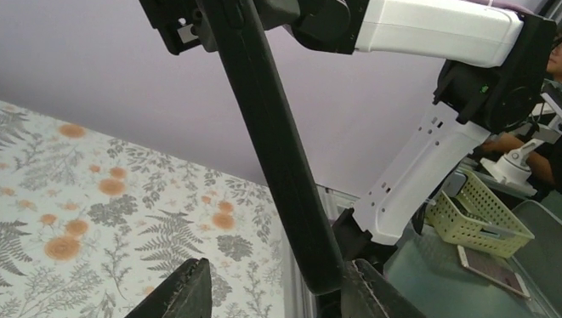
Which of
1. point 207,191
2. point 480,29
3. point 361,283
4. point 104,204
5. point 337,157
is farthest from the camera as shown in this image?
point 337,157

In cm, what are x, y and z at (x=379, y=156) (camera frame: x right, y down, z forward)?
(22.3, -0.7, 84.0)

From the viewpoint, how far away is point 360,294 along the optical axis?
0.075 m

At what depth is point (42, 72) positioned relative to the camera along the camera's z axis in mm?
712

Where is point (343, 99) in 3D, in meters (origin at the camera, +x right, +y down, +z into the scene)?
(0.130, -0.123, 0.766)

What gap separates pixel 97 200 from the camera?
0.572 metres

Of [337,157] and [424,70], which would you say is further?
[337,157]

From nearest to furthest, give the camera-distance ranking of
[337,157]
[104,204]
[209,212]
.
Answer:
1. [104,204]
2. [209,212]
3. [337,157]

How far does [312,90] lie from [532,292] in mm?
668

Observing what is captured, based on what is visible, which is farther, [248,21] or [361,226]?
[361,226]

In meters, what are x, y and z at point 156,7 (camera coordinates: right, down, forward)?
(-0.067, -0.081, 0.191)

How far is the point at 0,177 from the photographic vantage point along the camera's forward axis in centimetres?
53.2

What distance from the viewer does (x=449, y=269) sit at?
0.786 m

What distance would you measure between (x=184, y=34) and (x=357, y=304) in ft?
0.575

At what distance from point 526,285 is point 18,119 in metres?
1.121

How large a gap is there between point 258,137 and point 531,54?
0.379 metres

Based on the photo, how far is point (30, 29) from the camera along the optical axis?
670mm

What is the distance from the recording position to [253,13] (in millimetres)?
85

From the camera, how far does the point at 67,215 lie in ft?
1.722

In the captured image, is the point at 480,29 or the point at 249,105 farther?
the point at 480,29

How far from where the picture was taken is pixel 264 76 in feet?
0.291

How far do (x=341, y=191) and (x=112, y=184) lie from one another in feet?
1.669

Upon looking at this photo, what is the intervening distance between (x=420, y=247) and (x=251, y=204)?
38.9 centimetres
